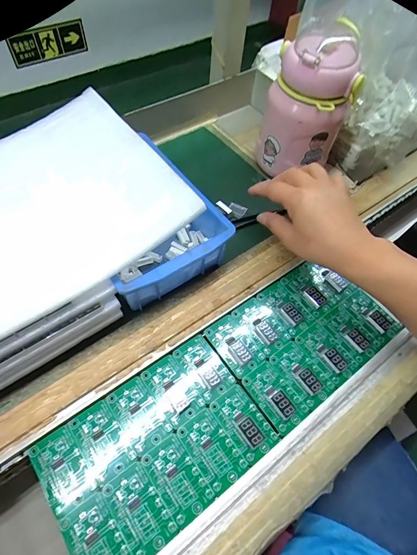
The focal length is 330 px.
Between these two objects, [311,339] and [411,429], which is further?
[411,429]

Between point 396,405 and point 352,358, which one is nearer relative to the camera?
point 396,405

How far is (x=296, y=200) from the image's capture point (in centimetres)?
32.4

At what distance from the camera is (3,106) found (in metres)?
1.716

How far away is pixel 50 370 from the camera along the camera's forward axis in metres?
0.306

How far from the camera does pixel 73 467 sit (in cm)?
27.7

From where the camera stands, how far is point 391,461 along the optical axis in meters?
0.450

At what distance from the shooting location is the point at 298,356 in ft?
1.116

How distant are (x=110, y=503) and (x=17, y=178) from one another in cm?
31.9

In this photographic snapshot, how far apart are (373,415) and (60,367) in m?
0.296

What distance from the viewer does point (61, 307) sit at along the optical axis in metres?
0.272

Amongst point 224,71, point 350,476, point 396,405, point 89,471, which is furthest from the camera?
point 224,71

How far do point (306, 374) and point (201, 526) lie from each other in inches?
6.23

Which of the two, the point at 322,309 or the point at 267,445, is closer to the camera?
the point at 267,445

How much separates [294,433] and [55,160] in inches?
14.24

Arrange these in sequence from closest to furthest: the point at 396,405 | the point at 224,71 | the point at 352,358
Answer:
the point at 396,405 → the point at 352,358 → the point at 224,71

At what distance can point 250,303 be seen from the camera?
37.1cm

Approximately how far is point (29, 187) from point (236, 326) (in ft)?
0.852

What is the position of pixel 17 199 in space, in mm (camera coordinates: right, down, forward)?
(-192, -79, 331)

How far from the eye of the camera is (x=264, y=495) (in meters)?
0.266

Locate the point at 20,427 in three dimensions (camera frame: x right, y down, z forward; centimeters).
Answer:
(-16.2, 12.9, 28.1)

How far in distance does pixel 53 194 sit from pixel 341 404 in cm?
35.1

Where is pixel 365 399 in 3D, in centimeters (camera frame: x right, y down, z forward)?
(14.8, 11.5, 30.9)
